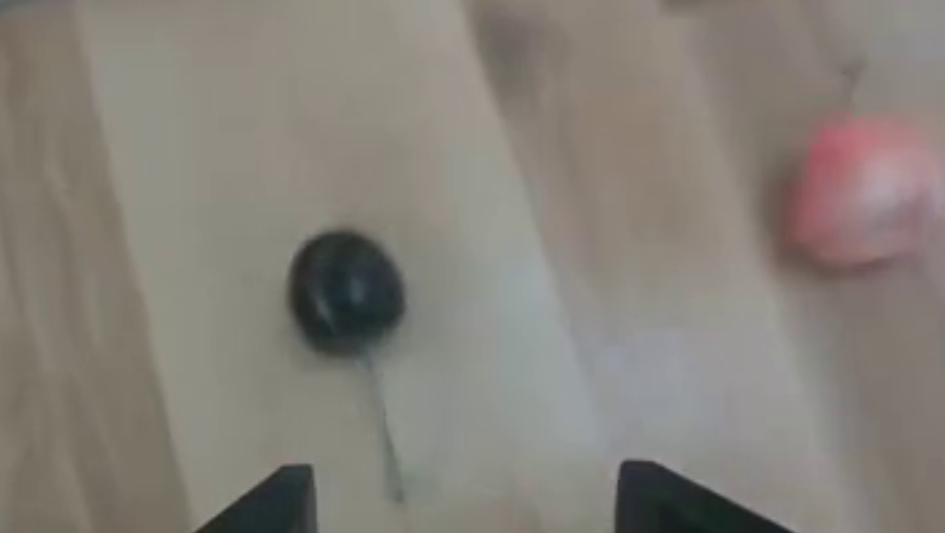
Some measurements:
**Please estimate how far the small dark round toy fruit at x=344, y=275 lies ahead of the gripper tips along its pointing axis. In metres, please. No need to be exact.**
Around 0.07 m to go.

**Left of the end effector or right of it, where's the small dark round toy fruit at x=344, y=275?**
From what I can see, left.

